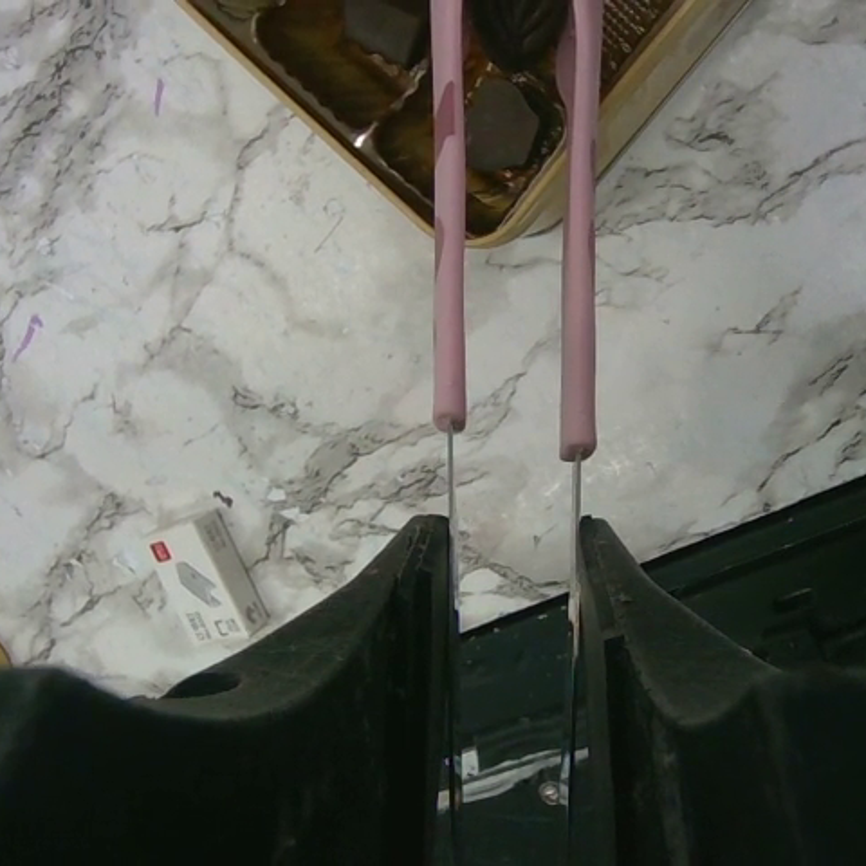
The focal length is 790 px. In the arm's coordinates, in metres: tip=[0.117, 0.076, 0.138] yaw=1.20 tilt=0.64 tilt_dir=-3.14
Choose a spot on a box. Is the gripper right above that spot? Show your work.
Box: at (202, 572)
Going straight down, the gripper lands at: (631, 390)
Error right in the picture ≈ -0.173 m
Error up in the picture ≈ -0.080 m
Picture right, in the arm's axes = (cos(yaw), sin(yaw)) = (cos(1.20), sin(1.20)) = (0.362, 0.932)
Picture up, in the arm's axes = (-sin(yaw), cos(yaw)) = (-0.932, 0.362)
Move = error right × picture right + error up × picture up = -0.173 × (0.362, 0.932) + (-0.080) × (-0.932, 0.362) = (0.012, -0.190) m
Target = tip + move = (0.117, 0.076) + (0.012, -0.190) = (0.129, -0.114) m
Length of the move = √(0.012² + (-0.190)²) = 0.190 m
Lined up (within 0.02 m)? 0.190 ≥ 0.02, so no
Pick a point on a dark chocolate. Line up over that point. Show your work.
Dark chocolate: at (498, 116)
Going straight down, the gripper lands at: (631, 390)
Error right in the picture ≈ -0.036 m
Error up in the picture ≈ 0.087 m
Picture right, in the arm's axes = (cos(yaw), sin(yaw)) = (cos(1.20), sin(1.20)) = (0.362, 0.932)
Picture up, in the arm's axes = (-sin(yaw), cos(yaw)) = (-0.932, 0.362)
Move = error right × picture right + error up × picture up = -0.036 × (0.362, 0.932) + 0.087 × (-0.932, 0.362) = (-0.094, -0.002) m
Target = tip + move = (0.117, 0.076) + (-0.094, -0.002) = (0.023, 0.074) m
Length of the move = √((-0.094)² + (-0.002)²) = 0.094 m
Already lined up (within 0.02 m)? 0.094 ≥ 0.02, so no
